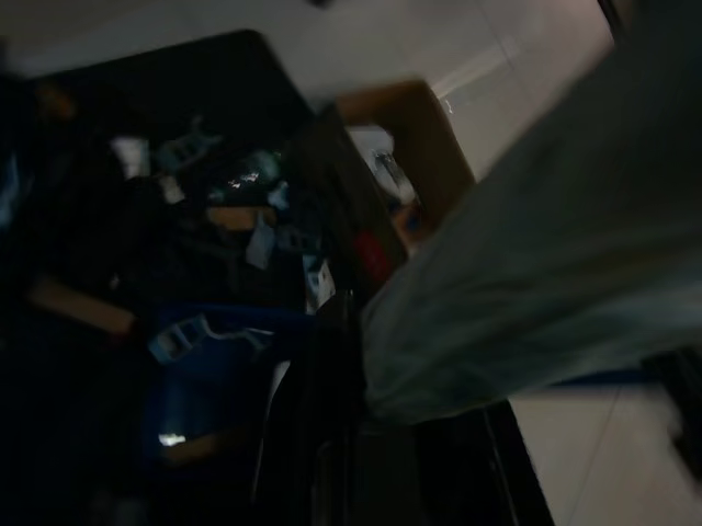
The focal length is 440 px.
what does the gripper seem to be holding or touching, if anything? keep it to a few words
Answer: can't tell, too dark
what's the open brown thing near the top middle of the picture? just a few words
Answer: an open cardboard box
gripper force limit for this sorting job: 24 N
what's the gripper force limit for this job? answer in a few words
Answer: 24 N
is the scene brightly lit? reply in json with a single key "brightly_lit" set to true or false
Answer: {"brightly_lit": false}
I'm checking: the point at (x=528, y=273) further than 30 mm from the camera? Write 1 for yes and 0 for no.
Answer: 1
